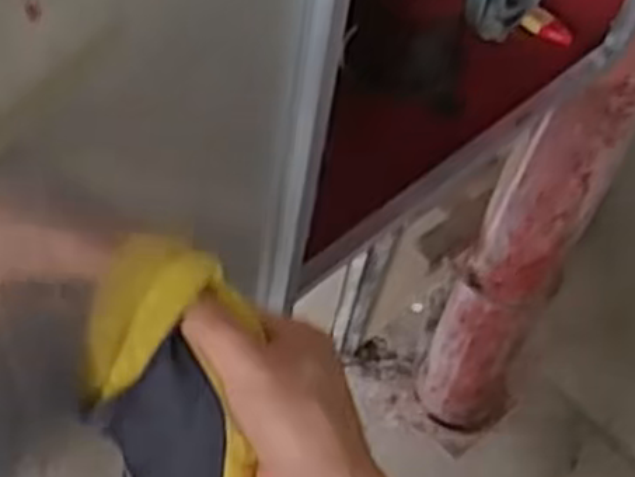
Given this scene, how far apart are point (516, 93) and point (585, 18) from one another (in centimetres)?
9.1

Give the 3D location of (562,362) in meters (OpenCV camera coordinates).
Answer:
(0.381, 0.195, 1.676)

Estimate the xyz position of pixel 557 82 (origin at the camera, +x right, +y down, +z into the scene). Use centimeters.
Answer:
(18.3, -11.8, 84.9)

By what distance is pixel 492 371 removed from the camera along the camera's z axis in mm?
1518

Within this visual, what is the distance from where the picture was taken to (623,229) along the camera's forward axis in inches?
72.56

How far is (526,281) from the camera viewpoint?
1307 millimetres

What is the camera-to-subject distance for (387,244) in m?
1.40

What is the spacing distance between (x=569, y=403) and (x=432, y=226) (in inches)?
17.88

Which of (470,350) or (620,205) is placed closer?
(470,350)

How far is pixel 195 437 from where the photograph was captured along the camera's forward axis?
0.45 metres

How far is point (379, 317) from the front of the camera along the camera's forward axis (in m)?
1.69

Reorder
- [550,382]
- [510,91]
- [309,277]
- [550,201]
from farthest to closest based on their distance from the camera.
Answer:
[550,382]
[550,201]
[510,91]
[309,277]

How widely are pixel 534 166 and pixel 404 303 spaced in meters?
0.59

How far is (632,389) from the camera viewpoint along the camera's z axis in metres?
1.78

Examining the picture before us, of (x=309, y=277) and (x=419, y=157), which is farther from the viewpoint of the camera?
(x=419, y=157)

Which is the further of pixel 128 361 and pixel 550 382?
pixel 550 382

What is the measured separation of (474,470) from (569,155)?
62.4 centimetres

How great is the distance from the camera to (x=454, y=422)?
1571mm

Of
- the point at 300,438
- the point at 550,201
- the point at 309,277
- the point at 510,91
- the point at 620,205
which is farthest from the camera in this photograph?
the point at 620,205

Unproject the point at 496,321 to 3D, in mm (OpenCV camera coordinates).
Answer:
(230, 109, 1382)

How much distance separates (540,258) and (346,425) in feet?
2.84

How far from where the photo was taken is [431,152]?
0.88 metres

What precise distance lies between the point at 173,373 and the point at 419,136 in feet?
1.54
